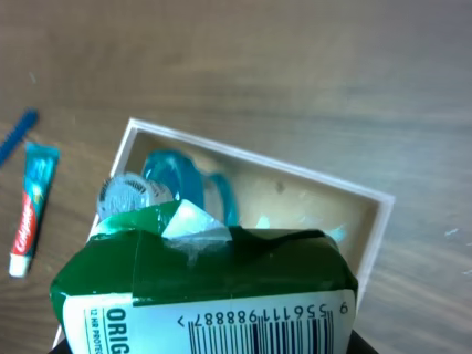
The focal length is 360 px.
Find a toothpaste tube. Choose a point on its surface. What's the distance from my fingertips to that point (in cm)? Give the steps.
Where the fingertips would meet: at (212, 329), depth ≈ 9.5 cm
Toothpaste tube: at (43, 155), depth ≈ 39.8 cm
Ahead = object depth - fingertip depth = 39.8 - 9.5 = 30.3 cm
Right of the fingertips ≈ -18.9 cm
Down from the fingertips ≈ -8.2 cm
Straight-line distance = √(ahead² + right² + down²) = √(30.3² + (-18.9)² + (-8.2)²) = 36.6 cm
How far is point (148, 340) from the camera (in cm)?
6.7
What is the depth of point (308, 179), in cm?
32.6
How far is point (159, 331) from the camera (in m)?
0.067
